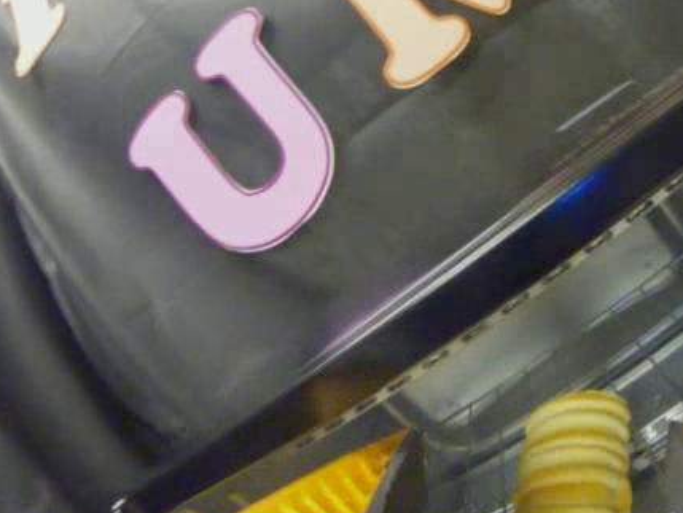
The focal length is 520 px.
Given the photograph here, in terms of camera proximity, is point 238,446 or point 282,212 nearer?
point 238,446

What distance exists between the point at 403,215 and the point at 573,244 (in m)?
0.551

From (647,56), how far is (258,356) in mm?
728

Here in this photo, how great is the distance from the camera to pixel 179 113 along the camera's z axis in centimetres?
73.2

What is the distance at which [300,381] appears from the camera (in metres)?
0.133

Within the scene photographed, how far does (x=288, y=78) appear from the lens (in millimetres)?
657

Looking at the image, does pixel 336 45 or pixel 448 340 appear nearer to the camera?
pixel 448 340

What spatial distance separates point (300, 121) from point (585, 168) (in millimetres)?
597

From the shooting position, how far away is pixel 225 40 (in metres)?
0.676

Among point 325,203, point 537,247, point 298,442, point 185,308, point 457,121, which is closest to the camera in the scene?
point 537,247

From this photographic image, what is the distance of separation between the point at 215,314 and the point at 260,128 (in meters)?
0.325

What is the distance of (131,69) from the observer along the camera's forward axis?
0.754m

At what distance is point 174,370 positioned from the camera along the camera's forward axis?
874 mm

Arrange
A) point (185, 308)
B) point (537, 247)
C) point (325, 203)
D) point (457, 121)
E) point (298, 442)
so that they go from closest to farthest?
point (537, 247) → point (298, 442) → point (457, 121) → point (325, 203) → point (185, 308)

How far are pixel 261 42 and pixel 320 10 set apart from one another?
0.094m

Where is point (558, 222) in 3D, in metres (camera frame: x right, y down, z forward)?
(0.048, -0.009, 0.109)

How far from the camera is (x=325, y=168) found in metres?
0.672

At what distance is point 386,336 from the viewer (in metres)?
0.123

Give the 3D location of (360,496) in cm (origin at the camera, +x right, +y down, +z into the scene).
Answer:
(0.0, 6.4, 11.2)

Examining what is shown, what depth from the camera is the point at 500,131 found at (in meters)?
0.587

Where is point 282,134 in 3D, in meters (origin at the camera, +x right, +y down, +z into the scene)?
(-0.086, -0.179, 0.680)

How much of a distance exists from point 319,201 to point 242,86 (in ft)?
0.698
